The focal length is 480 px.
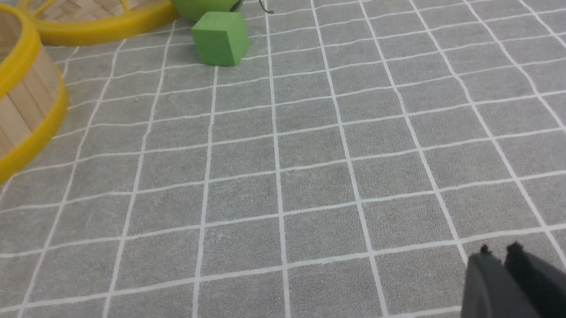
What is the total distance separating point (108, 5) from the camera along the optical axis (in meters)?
0.520

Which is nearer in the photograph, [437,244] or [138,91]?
[437,244]

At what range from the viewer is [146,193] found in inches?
13.00

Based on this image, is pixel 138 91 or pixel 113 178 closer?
pixel 113 178

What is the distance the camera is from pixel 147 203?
1.059 ft

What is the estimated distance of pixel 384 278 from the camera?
9.97 inches

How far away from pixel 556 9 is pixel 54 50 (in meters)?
0.484

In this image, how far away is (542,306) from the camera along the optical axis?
0.086 m

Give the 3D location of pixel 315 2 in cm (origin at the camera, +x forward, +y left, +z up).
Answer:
(50.7, -3.4, 16.3)

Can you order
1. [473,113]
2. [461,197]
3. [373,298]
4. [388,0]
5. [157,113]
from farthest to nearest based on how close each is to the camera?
1. [388,0]
2. [157,113]
3. [473,113]
4. [461,197]
5. [373,298]

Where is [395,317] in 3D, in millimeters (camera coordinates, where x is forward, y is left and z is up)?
(236, -56, -79)

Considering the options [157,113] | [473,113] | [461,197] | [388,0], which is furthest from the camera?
[388,0]

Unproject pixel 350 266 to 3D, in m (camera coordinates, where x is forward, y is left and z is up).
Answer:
(0.262, -0.037, -0.059)

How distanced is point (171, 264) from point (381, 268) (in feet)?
0.393

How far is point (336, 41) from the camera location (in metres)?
0.445

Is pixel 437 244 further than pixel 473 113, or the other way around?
pixel 473 113

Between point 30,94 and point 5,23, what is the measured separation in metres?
0.118

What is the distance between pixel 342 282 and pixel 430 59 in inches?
8.91

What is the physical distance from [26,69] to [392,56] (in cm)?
28.6

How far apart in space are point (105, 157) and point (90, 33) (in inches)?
7.58

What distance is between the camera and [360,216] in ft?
0.941

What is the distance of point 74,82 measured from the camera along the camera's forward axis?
45.2cm

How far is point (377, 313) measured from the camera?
0.239 m
